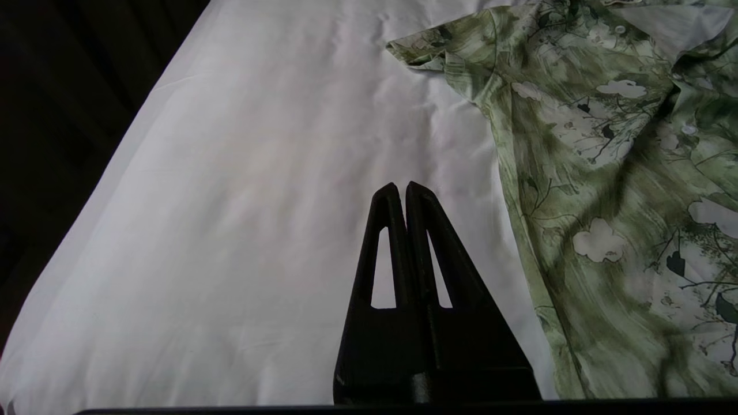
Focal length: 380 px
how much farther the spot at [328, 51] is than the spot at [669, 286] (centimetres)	20.3
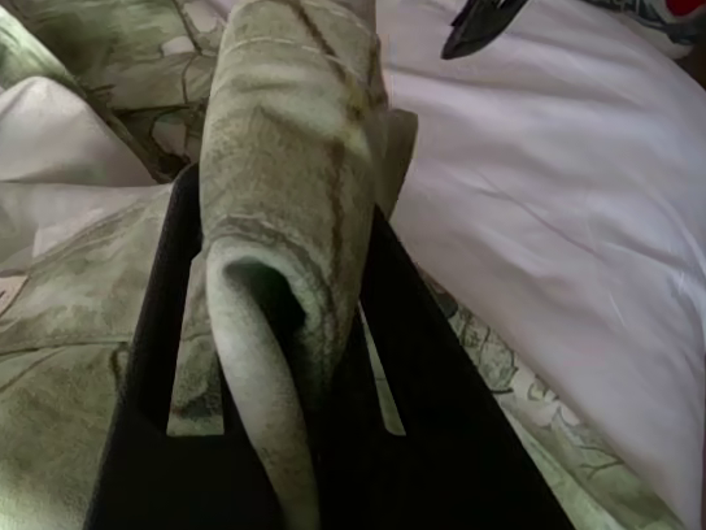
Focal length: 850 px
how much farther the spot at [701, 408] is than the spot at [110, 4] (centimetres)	11.5
